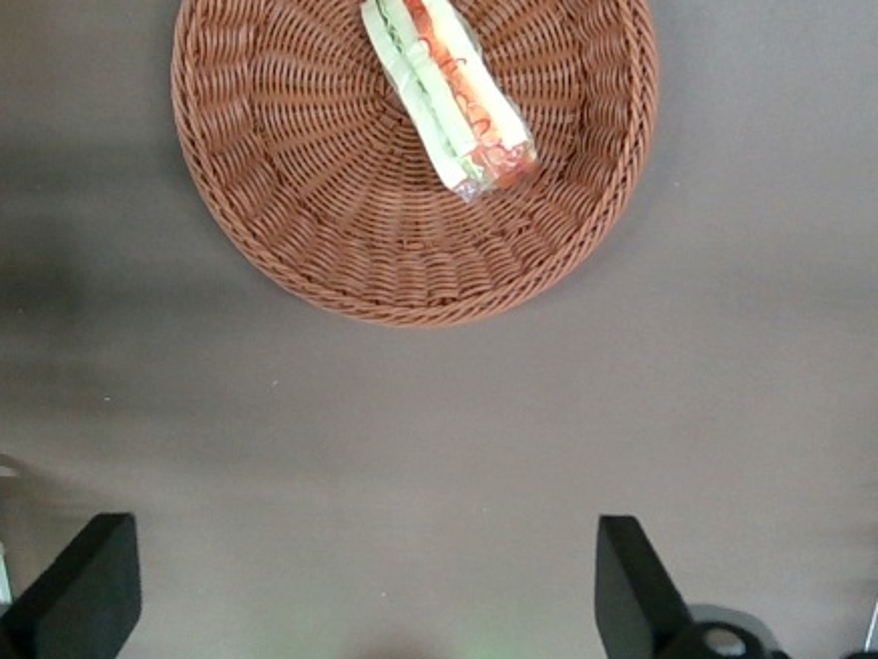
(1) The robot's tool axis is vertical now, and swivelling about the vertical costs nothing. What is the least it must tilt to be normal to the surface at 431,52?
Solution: 39°
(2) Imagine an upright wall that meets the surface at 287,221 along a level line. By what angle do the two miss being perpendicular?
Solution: 54°
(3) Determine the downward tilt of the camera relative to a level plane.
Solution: 67°
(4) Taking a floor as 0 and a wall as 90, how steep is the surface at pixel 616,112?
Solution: 64°
